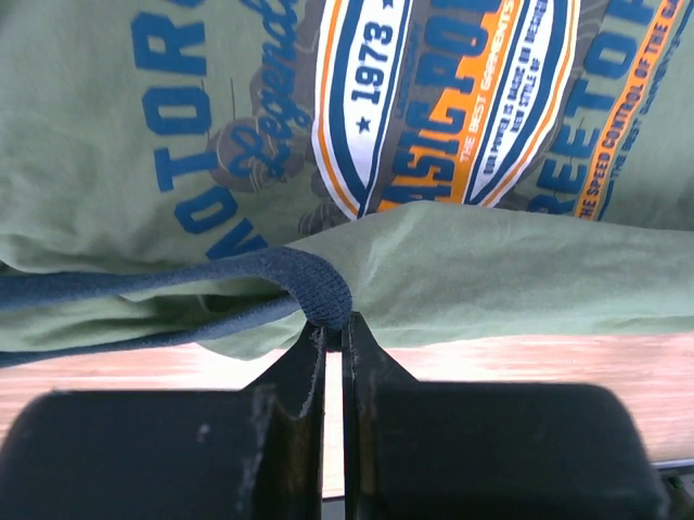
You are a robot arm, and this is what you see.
Query: Tell me the depth offset from the point at <108, 100> to the point at <220, 232>. Use inches.
Result: Roughly 1.5 in
Query: Guess how far the point at <560, 166> is from the lens. Use inches.
Result: Roughly 9.0 in
Query: Let me know the depth of the point at <192, 291>. Use inches.
Result: Roughly 7.9 in
Query: depth of the point at <90, 309>
Use inches.
Result: Roughly 7.9 in
Query: What depth does the camera see the point at <227, 259> at? Use inches.
Result: Roughly 6.9 in
Query: what depth is the point at <654, 171> at
Use inches.
Result: Roughly 9.6 in
